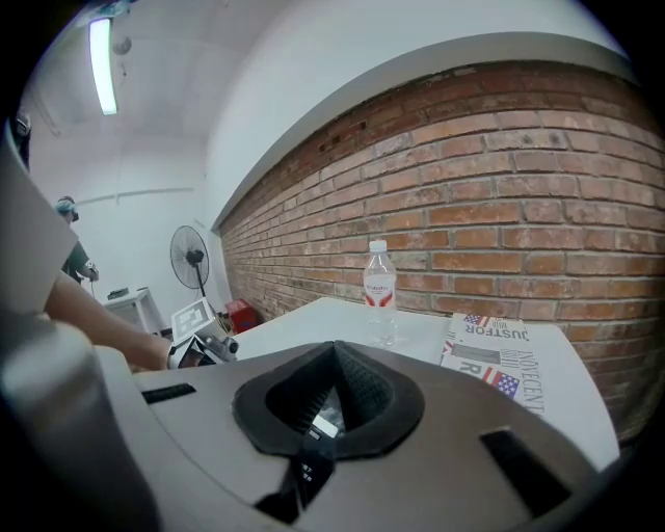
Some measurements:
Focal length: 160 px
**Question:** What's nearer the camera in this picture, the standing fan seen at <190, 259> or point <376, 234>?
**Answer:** Point <376, 234>, by the look of it.

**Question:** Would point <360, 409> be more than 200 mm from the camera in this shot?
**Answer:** No

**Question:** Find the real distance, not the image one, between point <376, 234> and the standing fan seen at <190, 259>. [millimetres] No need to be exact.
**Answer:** Roughly 2268 mm.

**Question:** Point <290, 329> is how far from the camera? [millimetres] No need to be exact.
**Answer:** Point <290, 329> sits about 448 mm away.

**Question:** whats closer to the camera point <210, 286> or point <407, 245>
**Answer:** That would be point <407, 245>.

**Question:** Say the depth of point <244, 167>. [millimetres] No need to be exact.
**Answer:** Point <244, 167> sits about 773 mm away.

